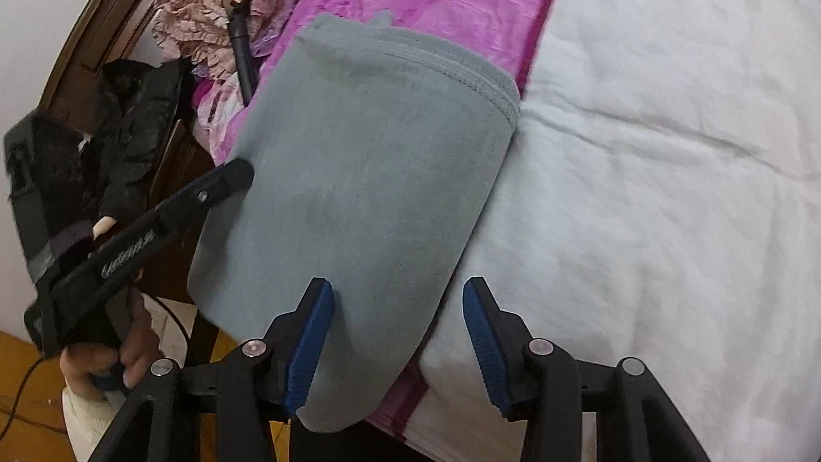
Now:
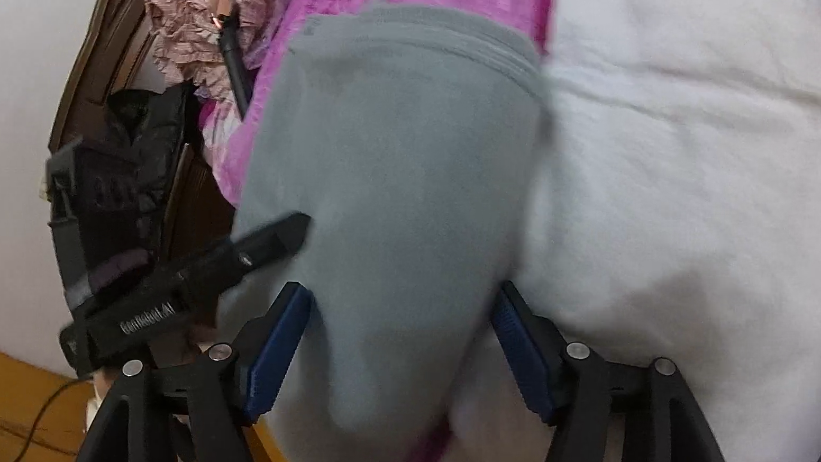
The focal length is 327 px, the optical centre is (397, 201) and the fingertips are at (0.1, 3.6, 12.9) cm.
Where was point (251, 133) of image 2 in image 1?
[248, 117]
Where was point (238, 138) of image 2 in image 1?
[239, 121]
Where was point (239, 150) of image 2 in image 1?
[238, 132]
